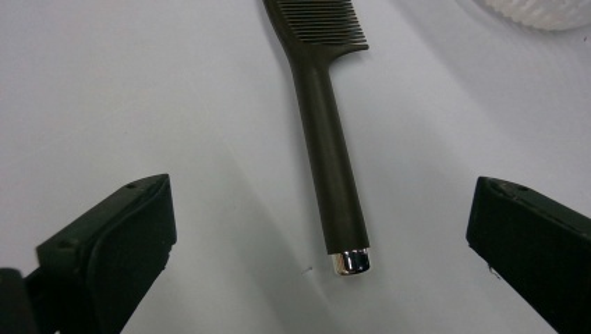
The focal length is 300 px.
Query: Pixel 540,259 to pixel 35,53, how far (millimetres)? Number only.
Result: 232
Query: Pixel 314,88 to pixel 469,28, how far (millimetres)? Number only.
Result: 108
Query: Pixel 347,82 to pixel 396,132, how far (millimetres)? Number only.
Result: 38
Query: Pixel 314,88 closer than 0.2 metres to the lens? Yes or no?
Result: Yes
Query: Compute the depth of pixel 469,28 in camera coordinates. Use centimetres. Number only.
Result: 18.0
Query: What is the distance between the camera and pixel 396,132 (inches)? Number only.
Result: 6.4
